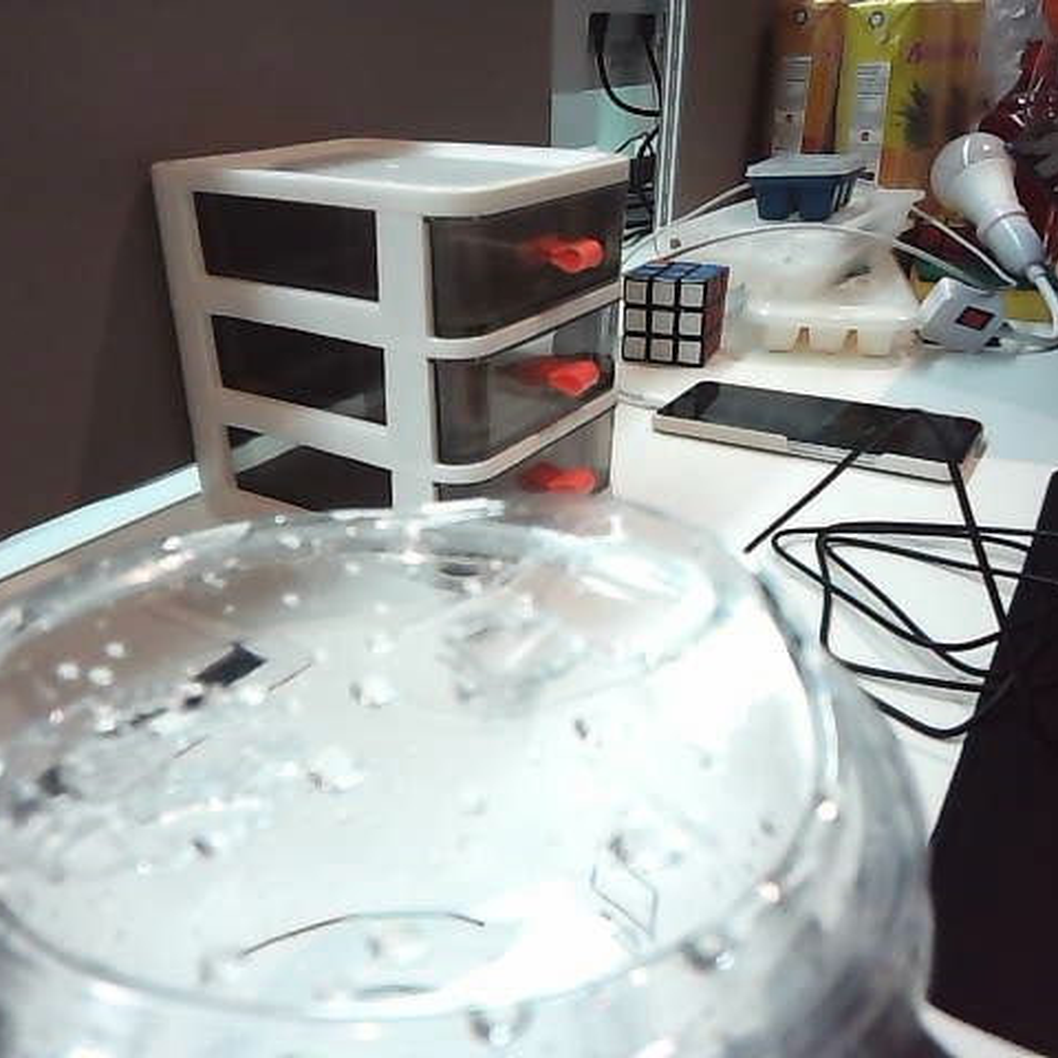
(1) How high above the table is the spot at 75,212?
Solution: 14.3 cm
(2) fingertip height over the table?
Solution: 12.9 cm
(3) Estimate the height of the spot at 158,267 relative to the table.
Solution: 11.5 cm
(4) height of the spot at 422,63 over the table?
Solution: 18.8 cm
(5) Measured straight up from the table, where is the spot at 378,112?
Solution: 16.6 cm
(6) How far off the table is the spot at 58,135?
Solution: 17.1 cm
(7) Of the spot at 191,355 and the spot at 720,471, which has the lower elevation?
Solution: the spot at 720,471
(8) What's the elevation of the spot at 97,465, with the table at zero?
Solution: 3.9 cm
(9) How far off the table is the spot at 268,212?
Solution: 14.2 cm
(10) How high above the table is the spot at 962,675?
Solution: 0.0 cm
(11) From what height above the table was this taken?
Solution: 20.5 cm
